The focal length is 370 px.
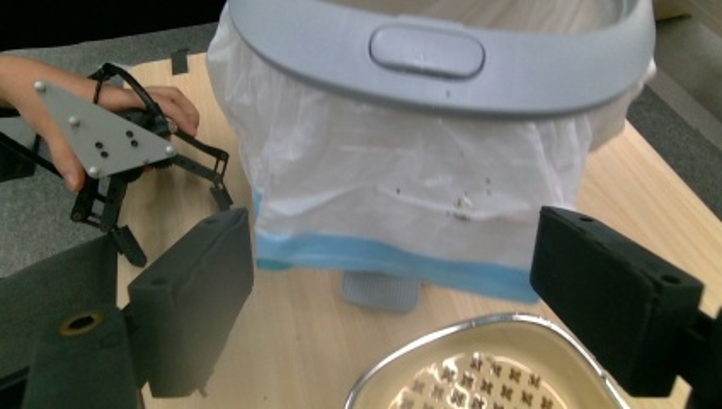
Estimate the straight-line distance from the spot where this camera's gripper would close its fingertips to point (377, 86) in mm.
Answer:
50

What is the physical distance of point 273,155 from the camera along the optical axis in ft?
0.53

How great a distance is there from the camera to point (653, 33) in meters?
0.15

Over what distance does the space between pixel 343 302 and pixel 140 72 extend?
413 mm

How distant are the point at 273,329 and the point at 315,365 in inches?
1.91

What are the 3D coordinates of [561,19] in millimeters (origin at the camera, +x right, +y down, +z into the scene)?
(126, -115, 230)

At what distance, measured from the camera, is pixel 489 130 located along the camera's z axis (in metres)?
0.13

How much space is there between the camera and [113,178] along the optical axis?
0.32 m

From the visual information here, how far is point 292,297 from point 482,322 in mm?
188

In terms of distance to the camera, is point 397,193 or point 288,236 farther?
point 288,236

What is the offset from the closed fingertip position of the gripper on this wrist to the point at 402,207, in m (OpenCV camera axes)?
(0.010, -0.005, 0.051)

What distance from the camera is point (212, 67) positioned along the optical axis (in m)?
0.18

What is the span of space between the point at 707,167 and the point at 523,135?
5.208ft

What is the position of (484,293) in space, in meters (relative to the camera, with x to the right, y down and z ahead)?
(0.057, 0.041, 0.170)

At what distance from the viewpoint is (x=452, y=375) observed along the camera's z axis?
0.21 m

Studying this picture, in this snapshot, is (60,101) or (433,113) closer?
(433,113)

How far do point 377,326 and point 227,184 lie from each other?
0.22 m

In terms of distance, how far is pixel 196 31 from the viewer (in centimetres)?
151.8

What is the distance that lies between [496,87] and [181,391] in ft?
0.41

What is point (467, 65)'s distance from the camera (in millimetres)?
129

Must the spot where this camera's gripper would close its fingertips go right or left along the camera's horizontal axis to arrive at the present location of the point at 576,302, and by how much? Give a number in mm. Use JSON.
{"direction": "right", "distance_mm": 39}

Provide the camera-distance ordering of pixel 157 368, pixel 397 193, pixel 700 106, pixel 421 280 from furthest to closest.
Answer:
pixel 700 106 > pixel 421 280 > pixel 397 193 > pixel 157 368

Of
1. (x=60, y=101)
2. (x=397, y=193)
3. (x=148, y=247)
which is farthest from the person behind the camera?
(x=148, y=247)

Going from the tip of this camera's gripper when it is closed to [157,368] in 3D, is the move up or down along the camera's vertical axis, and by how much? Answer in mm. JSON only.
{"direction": "down", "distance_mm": 23}

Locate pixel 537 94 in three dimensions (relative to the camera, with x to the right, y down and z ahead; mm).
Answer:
(61, -38, 128)

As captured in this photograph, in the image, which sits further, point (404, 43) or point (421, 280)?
point (421, 280)

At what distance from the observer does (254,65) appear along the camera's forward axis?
0.16 meters
